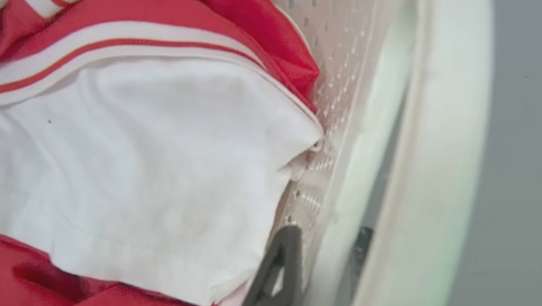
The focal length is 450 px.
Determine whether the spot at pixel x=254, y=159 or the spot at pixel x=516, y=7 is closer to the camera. Comparing how far the spot at pixel x=254, y=159 and the spot at pixel x=516, y=7 are from the camera, the nearer is the spot at pixel x=254, y=159.
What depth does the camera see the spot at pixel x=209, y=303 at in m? The spot at pixel x=209, y=303 has a depth from the camera of 0.196 m.
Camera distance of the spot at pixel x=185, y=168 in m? In camera coordinates, the spot at pixel x=185, y=168 has a depth of 0.201 m.
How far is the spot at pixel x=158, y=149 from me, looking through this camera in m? The picture puts the spot at pixel x=158, y=149 at a depth of 0.201 m.
